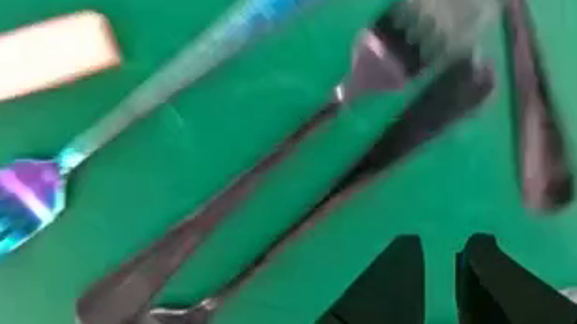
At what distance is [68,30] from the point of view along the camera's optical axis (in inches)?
8.67

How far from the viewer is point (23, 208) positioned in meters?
0.247

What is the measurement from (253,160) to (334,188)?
32 mm

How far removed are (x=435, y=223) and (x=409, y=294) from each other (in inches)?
6.15

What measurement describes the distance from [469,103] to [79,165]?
147 millimetres

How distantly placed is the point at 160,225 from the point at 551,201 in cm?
15.0

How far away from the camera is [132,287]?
249 millimetres

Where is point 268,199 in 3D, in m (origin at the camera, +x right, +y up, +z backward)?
(-0.006, -0.014, -0.236)

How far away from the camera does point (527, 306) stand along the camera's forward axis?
7.3 centimetres

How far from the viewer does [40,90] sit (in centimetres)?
23.6

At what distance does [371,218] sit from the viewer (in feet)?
0.763

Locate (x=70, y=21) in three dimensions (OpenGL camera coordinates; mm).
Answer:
(-74, 48, -221)

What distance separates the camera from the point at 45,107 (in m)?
0.238

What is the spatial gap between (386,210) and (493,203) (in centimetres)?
4.1

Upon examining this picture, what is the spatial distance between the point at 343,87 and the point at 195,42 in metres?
0.056

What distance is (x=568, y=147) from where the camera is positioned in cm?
21.7

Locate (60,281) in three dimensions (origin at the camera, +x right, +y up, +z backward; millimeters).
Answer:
(-88, -47, -253)

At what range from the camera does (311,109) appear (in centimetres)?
22.6
